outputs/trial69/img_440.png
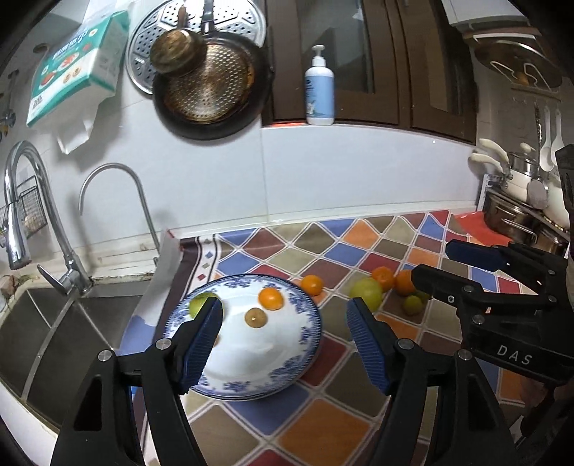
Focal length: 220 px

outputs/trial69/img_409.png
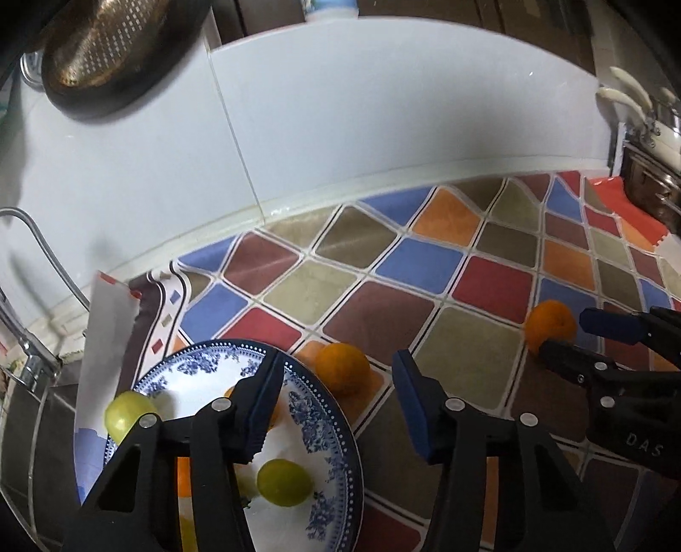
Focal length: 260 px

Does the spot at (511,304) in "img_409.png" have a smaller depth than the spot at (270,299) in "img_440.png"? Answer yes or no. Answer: Yes.
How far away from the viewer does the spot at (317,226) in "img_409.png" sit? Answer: 27.2 centimeters.
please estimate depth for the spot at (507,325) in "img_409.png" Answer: 17.1 centimeters.
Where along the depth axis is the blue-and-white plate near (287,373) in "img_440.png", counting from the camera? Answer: 21.3 centimeters.
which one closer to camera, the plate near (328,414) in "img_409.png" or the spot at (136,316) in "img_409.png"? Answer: The plate near (328,414) in "img_409.png".
